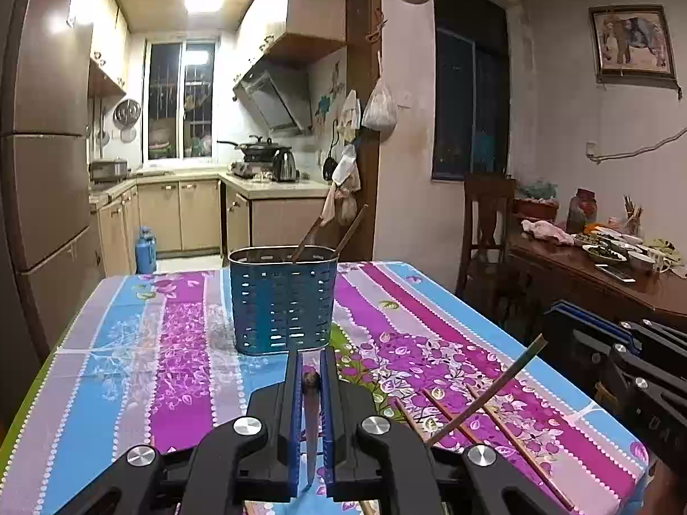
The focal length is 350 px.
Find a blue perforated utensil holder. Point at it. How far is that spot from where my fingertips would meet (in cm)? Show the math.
Where the fingertips would meet: at (308, 357), depth ≈ 13.1 cm
Blue perforated utensil holder: at (282, 301), depth ≈ 48.4 cm
Ahead = object depth - fingertip depth = 48.4 - 13.1 = 35.3 cm
Right of the fingertips ≈ -3.6 cm
Down from the fingertips ≈ 1.3 cm
Distance = sqrt(ahead^2 + right^2 + down^2) = sqrt(35.3^2 + (-3.6)^2 + 1.3^2) = 35.5 cm
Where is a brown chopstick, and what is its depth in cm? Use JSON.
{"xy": [514, 440], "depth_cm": 32.4}
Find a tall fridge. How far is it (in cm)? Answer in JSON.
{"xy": [26, 156], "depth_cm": 64.6}
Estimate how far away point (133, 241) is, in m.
2.582
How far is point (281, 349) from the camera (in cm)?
50.8
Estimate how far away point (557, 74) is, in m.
1.674
